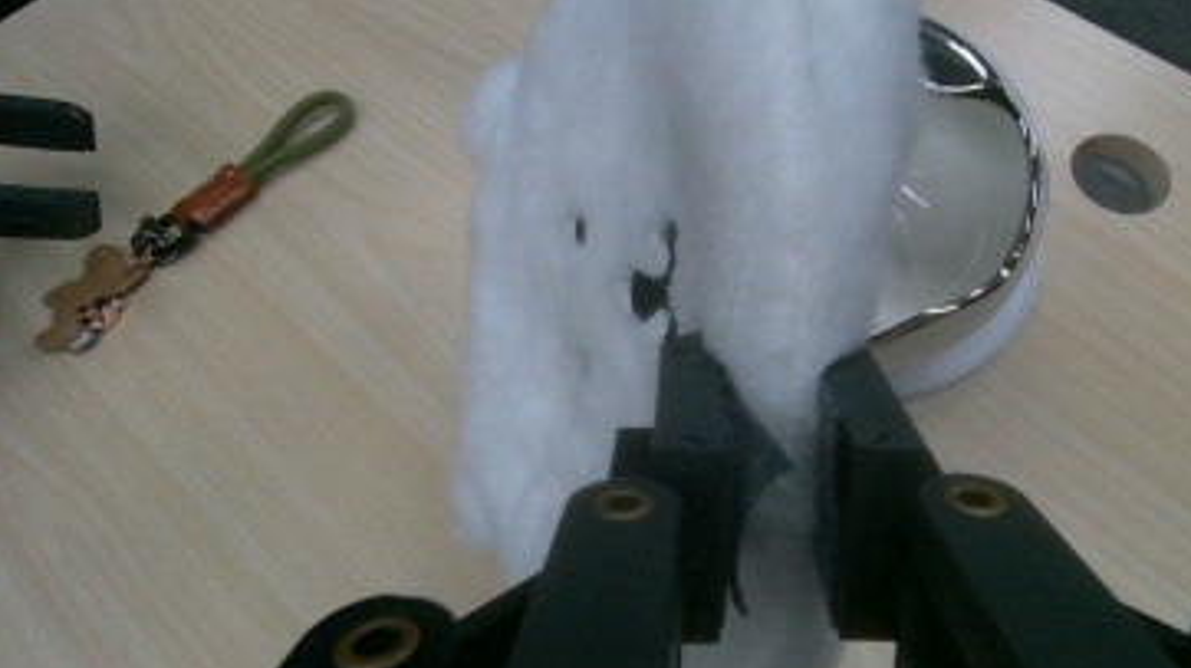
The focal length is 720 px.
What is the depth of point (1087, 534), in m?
0.289
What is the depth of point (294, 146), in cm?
36.9
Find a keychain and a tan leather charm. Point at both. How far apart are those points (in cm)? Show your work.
Keychain: pixel (87, 301), depth ≈ 33.7 cm
Tan leather charm: pixel (208, 205), depth ≈ 35.0 cm
Difference across the image ≈ 6.8 cm
Depth difference = 35.0 - 33.7 = 1.3 cm
Distance = sqrt(difference across the image^2 + depth difference^2) = sqrt(6.8^2 + 1.3^2) = 6.9 cm
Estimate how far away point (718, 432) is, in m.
0.080
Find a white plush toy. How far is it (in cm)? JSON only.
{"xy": [695, 113], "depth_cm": 9.1}
